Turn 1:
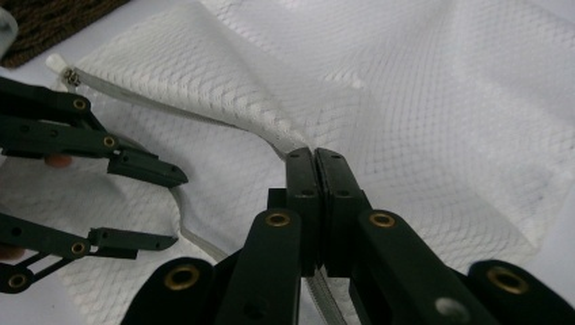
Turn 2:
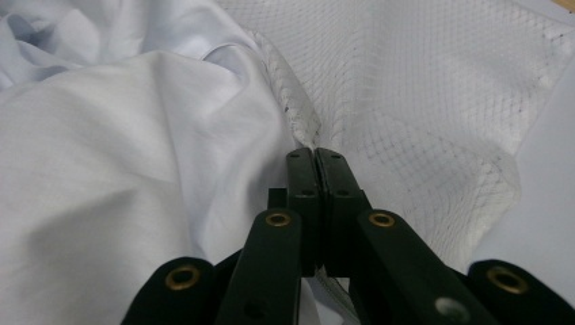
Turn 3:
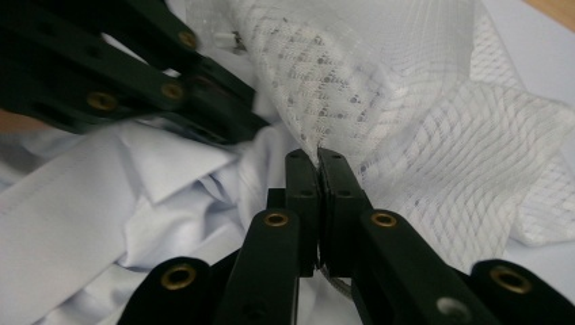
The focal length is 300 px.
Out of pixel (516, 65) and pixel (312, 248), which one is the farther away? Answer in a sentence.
Given pixel (516, 65) and pixel (312, 248), the farther one from the lens is pixel (516, 65).
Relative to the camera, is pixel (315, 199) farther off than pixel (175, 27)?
No.
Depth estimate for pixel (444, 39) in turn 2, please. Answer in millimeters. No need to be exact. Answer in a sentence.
Relative to the camera, pixel (444, 39) in turn 2 sits at a depth of 241 millimeters.
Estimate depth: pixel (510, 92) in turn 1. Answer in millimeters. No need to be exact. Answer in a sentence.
From the lens, pixel (510, 92) in turn 1 is about 214 millimeters away.
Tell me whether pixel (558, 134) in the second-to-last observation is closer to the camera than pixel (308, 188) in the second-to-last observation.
No.
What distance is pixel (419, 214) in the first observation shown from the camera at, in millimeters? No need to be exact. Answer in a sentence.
Pixel (419, 214) in the first observation shown lies at roughly 180 millimeters from the camera.
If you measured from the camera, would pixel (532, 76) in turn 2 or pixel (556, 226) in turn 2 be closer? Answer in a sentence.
Between pixel (556, 226) in turn 2 and pixel (532, 76) in turn 2, the nearer to the camera turns out to be pixel (556, 226) in turn 2.
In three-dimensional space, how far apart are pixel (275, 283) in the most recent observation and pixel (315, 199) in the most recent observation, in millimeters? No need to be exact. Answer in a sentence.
A straight line from pixel (275, 283) in the most recent observation to pixel (315, 199) in the most recent observation would be 29 millimeters long.
